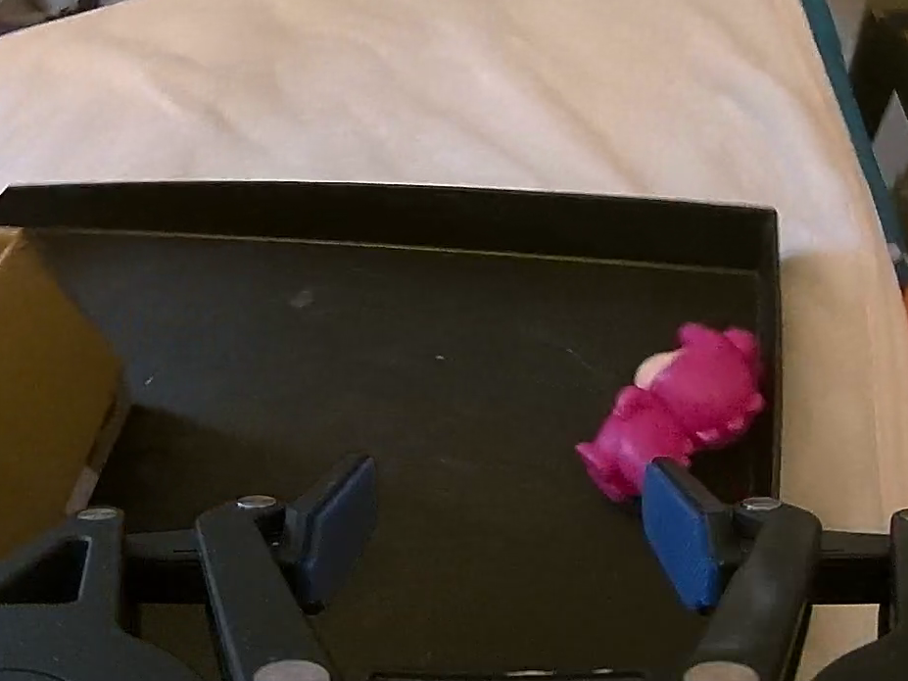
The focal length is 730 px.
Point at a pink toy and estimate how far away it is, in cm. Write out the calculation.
Position in the image: (637, 432)
Edge pixels: (591, 476), (670, 413)
Apparent size = √((670 − 591)² + (476 − 413)²) = 101 px
Actual size ≈ 3.1 cm
Depth = focal length × actual size / apparent size = 730 × 3.1 / 101 = 22.4 cm
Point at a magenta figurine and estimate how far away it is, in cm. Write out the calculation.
Position in the image: (692, 397)
Edge pixels: (596, 485), (756, 341)
Apparent size = √((756 − 596)² + (485 − 341)²) = 215 px
Actual size ≈ 6.9 cm
Depth = focal length × actual size / apparent size = 730 × 6.9 / 215 = 23.4 cm
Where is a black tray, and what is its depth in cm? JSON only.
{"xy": [452, 334], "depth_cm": 28.3}
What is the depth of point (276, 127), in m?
0.392
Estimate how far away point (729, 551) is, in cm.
8.9
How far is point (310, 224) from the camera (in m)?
0.320
